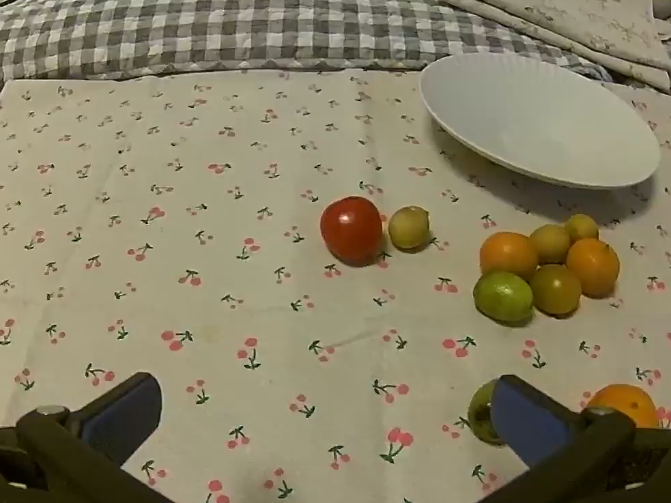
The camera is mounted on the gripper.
Considering the gripper fingers open to 4 inches, is the red tomato at [350, 220] too wide to fit between them? Return a boolean.
Answer:
False
In the photo, does the cherry-print cloth at [107, 233] lie right or left of the red tomato at [350, 220]?
Answer:
Left
